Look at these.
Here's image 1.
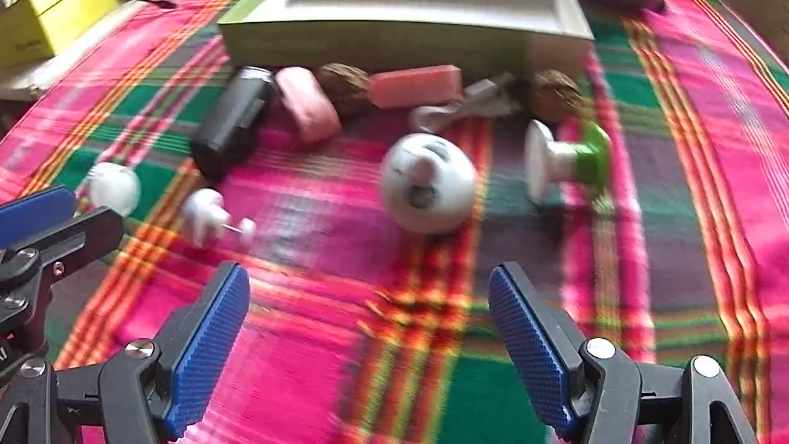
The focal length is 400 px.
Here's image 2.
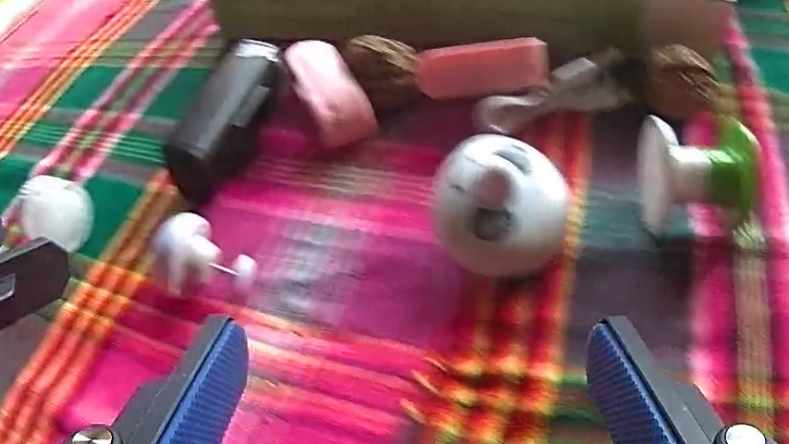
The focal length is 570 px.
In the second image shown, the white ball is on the left.
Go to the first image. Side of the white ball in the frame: left.
